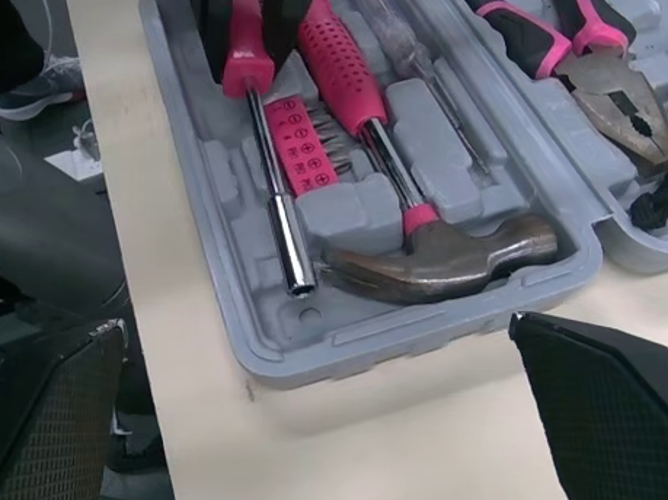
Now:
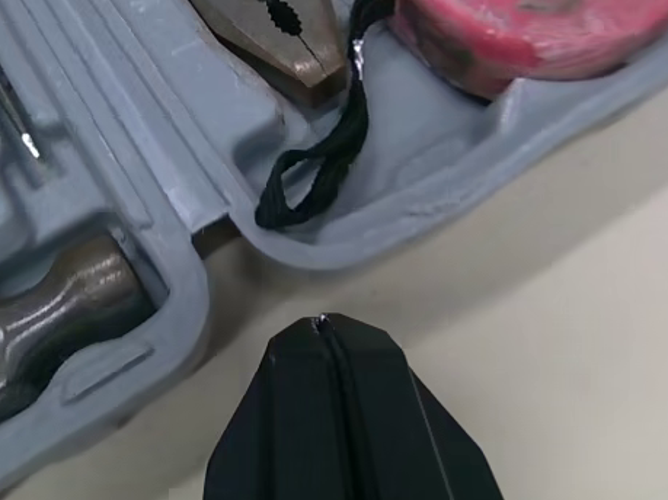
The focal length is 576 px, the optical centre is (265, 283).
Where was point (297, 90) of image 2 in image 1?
[645, 165]
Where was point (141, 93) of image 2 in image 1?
[557, 150]
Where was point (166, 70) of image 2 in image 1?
[569, 141]
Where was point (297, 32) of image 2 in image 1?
[649, 135]
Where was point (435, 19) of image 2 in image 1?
out of view
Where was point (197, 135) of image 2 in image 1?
[590, 177]
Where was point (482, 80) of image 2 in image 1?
out of view
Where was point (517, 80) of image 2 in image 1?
out of view
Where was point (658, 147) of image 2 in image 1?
out of view
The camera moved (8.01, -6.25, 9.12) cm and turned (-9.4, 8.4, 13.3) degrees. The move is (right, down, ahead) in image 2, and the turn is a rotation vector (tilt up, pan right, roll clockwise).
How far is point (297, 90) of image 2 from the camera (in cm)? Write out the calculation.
In image 1: (645, 165)
Lens distortion: small
With the camera's turn undone = (645, 165) rotated by (9.4, -8.4, -13.3) degrees = (506, 2)
Disparity in x = 506 - 297 = 209 px
Pixels from centre = 506 - 265 = 241 px
Depth = (focal length × move right - pixels from centre × move ahead) / disparity = (576 × 8.01 - 241 × 9.12) / 209 = (4613.76 - 2197.92) / 209 = 2415.84 / 209 = 11.6 cm
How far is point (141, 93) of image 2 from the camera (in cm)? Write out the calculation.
In image 1: (557, 150)
Lens distortion: small
With the camera's turn undone = (557, 150) rotated by (9.4, -8.4, -13.3) degrees = (424, 2)
Disparity in x = 424 - 141 = 283 px
Pixels from centre = 424 - 265 = 159 px
Depth = (focal length × move right - pixels from centre × move ahead) / disparity = (576 × 8.01 - 159 × 9.12) / 283 = (4613.76 - 1450.08) / 283 = 3163.68 / 283 = 11.2 cm
